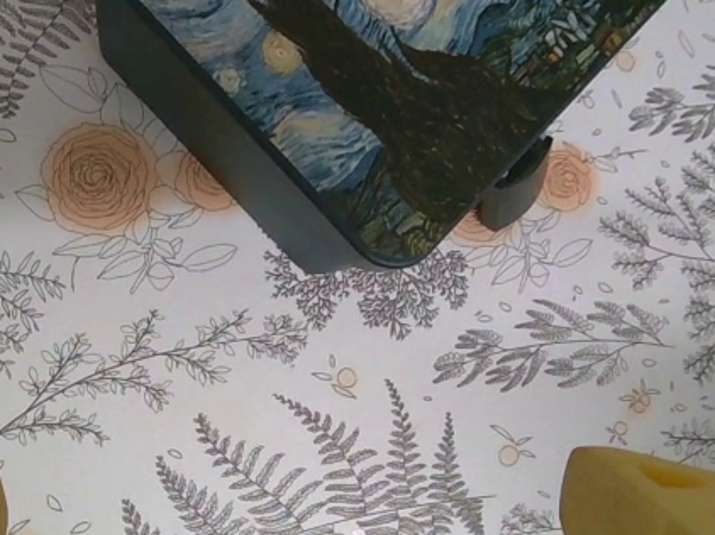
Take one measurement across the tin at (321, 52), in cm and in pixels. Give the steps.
Actual span ≈ 16.4 cm
Edges: (104, 52), (617, 52)
Span in the image = 617 − 104 = 513 px
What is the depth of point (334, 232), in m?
0.178
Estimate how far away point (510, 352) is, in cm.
26.2
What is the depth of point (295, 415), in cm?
24.1
